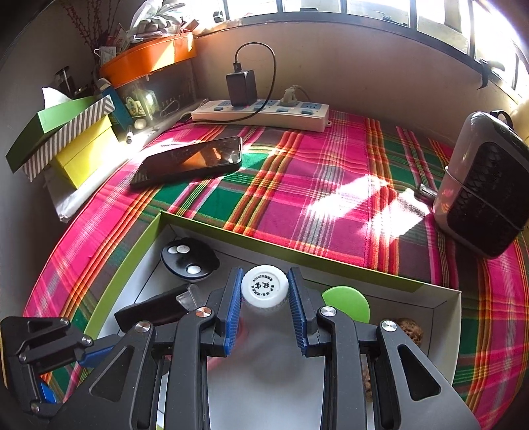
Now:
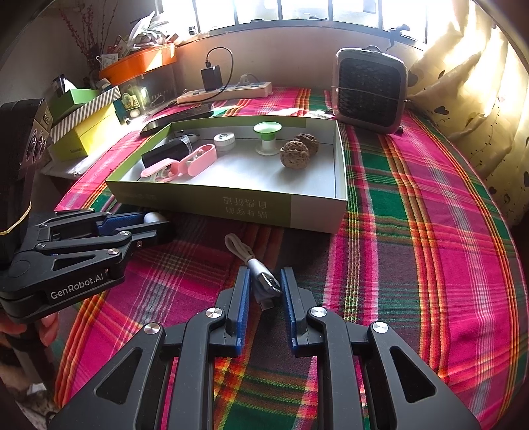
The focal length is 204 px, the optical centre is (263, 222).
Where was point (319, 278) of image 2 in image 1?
out of view
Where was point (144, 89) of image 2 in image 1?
[150, 94]
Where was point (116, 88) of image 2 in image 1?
[109, 96]
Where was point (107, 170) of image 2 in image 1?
[86, 250]
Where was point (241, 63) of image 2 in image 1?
[285, 68]
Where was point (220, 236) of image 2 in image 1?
out of view
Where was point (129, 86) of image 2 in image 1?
[133, 88]
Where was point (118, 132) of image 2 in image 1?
[115, 154]
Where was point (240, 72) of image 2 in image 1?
[284, 81]
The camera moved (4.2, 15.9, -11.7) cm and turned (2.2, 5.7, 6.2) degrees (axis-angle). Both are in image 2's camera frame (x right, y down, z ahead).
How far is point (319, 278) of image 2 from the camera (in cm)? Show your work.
In image 1: out of view, so can't triangulate
Estimated depth ≈ 13.2 cm
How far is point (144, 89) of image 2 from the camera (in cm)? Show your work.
In image 1: (150, 94)
Lens distortion: too large to triangulate
Estimated depth ≈ 45.7 cm
